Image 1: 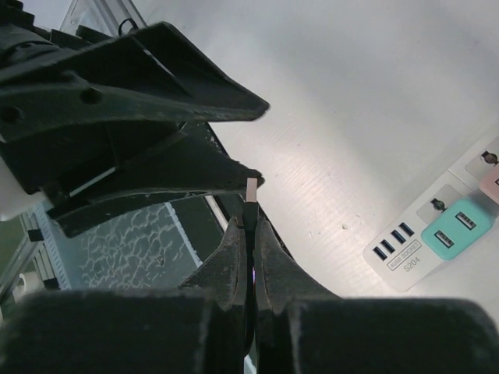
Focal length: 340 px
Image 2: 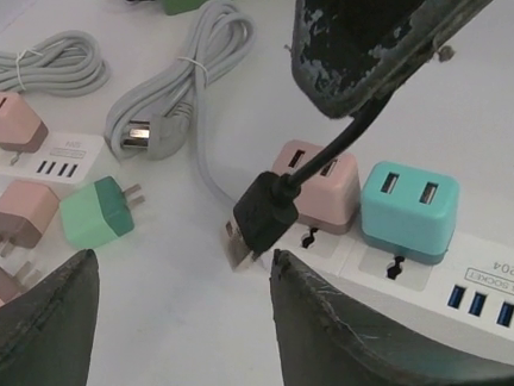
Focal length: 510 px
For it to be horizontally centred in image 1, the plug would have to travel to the left.
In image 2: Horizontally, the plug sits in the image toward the left.
